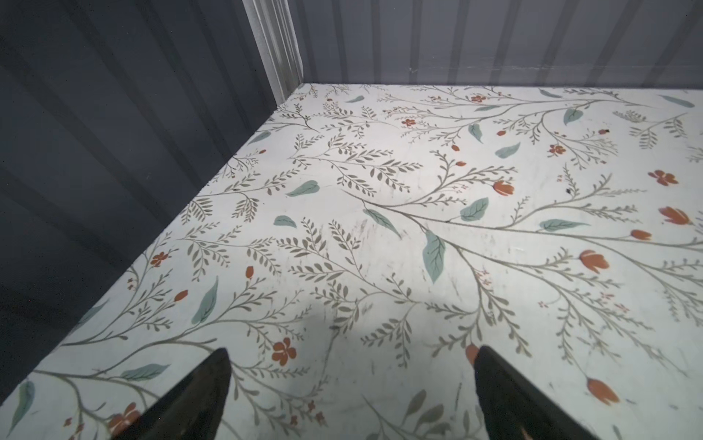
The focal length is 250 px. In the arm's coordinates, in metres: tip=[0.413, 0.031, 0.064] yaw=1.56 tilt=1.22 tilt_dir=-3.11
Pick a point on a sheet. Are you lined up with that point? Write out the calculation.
Sheet: at (416, 223)
Going straight down, the gripper lands at: (361, 392)
Error right in the image ~ 0.048 m
Error up in the image ~ 0.104 m
Image right, in the arm's axes = (cos(yaw), sin(yaw)) = (cos(1.56), sin(1.56)) = (0.011, 1.000)
Image up, in the arm's axes = (-sin(yaw), cos(yaw)) = (-1.000, 0.011)
Move = error right * image right + error up * image up = 0.048 * (0.011, 1.000) + 0.104 * (-1.000, 0.011) = (-0.103, 0.049) m
Goal = tip + move = (0.413, 0.031) + (-0.103, 0.049) = (0.310, 0.080) m
Distance to move = sqrt((-0.103)**2 + 0.049**2) = 0.114 m
Lined up (within 0.02 m)? 0.114 >= 0.02, so no
